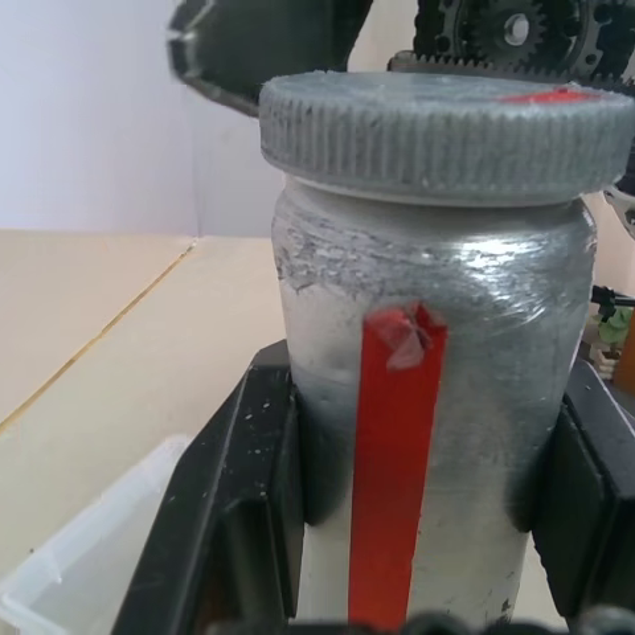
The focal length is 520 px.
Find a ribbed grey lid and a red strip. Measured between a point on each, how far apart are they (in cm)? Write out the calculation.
Ribbed grey lid: pixel (447, 130), depth ≈ 5.2 cm
Red strip: pixel (392, 462), depth ≈ 6.4 cm
Difference in the image plane ≈ 3.7 cm
Depth difference = 6.4 - 5.2 = 1.2 cm
Straight-line distance = √(difference in the image plane² + depth difference²) = √(3.7² + 1.2²) = 3.9 cm
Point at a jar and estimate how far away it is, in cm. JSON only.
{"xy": [427, 398], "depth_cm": 6.0}
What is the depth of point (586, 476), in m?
0.063
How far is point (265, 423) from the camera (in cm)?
6.8
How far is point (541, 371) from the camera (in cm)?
6.4
